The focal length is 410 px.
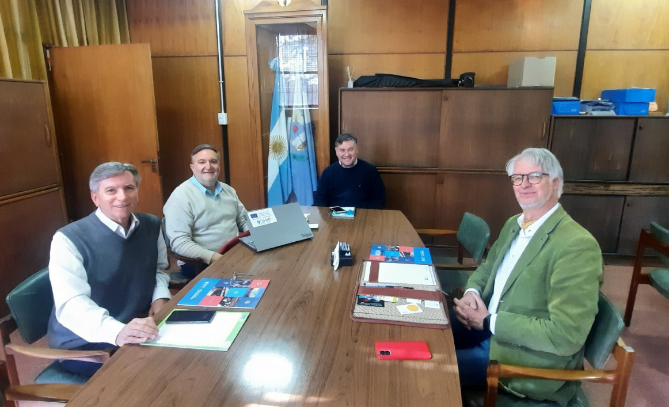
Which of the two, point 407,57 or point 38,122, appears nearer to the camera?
point 38,122

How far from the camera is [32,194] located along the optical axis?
2849mm

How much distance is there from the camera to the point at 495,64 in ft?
12.5

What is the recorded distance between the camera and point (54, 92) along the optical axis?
11.8 feet

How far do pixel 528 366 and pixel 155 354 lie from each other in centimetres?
116

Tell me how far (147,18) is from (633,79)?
14.9 feet

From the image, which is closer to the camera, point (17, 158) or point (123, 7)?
point (17, 158)

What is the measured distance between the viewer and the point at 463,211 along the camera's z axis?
368 cm

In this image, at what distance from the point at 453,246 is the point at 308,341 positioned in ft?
9.19

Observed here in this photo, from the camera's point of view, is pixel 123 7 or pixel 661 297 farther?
pixel 123 7

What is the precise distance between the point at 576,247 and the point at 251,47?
9.99ft

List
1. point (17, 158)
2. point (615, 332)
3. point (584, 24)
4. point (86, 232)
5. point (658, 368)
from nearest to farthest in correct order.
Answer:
1. point (615, 332)
2. point (86, 232)
3. point (658, 368)
4. point (17, 158)
5. point (584, 24)

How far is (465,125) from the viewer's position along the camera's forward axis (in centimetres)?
352

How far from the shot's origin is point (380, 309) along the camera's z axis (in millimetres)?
1411

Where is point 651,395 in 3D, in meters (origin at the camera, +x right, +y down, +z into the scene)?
(1.57, 0.95, 2.03)

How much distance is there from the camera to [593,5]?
3.58m

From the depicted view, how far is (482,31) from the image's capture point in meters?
3.75

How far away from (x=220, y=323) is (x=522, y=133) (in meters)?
3.04

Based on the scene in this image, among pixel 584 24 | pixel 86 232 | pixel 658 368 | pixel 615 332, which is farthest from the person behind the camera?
pixel 584 24

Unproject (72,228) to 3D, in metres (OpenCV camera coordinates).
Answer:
(-0.97, 0.09, 1.54)

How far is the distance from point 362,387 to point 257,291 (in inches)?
25.3

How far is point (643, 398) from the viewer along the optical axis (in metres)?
2.02

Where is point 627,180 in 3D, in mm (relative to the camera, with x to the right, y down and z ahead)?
(2495, -196, 3516)
